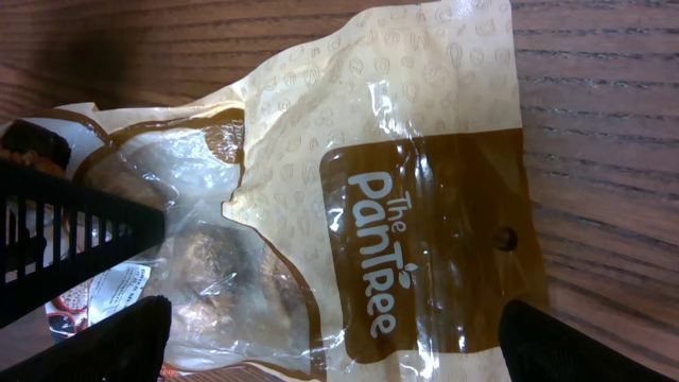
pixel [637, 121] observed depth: 3.9 in
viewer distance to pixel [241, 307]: 5.5 in
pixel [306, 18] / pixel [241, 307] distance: 4.7 in
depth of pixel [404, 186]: 4.3 in
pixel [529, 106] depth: 4.3 in
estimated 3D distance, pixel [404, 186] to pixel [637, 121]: 2.7 in
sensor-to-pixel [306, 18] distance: 5.3 in
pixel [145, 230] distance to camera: 5.8 in
